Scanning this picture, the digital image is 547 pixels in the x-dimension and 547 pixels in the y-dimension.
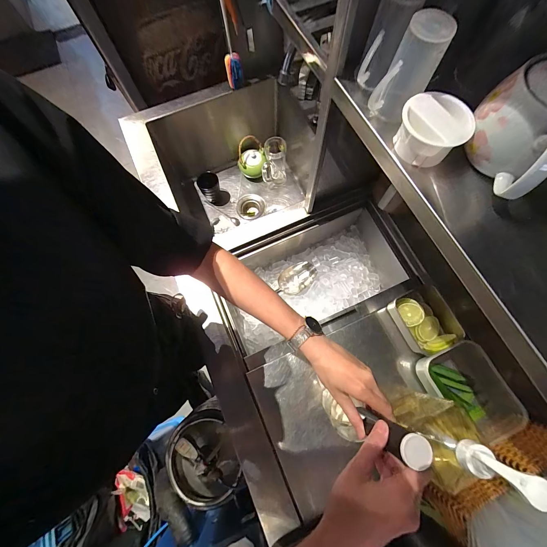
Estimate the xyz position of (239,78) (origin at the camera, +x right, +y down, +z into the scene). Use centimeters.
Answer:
(-11.0, -62.3, 81.3)

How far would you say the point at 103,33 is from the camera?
0.681m

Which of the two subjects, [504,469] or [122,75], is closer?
[504,469]

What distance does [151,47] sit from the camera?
81.8cm

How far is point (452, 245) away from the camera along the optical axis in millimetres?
320

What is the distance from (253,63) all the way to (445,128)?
70.7cm

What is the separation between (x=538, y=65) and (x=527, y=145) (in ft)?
0.229

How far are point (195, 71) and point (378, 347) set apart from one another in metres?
1.061

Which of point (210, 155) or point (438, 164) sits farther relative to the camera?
point (210, 155)

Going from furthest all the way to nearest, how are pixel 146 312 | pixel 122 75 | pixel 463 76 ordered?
pixel 122 75, pixel 146 312, pixel 463 76

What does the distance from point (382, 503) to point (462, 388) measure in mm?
429

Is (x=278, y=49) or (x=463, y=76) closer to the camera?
(x=463, y=76)

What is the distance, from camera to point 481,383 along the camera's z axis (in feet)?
1.792

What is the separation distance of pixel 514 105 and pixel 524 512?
0.512m

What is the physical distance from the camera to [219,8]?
61.9 centimetres

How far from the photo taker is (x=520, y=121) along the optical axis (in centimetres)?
23.2

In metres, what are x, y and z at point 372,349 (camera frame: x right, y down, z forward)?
(0.219, 0.169, 0.564)

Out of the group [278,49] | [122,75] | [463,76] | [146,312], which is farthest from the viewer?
[122,75]

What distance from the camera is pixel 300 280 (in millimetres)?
813

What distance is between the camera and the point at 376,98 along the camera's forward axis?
291mm

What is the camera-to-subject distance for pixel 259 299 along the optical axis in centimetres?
37.7

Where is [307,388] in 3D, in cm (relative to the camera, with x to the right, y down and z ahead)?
(7.4, 25.2, 55.6)

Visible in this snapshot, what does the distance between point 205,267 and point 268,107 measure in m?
0.881
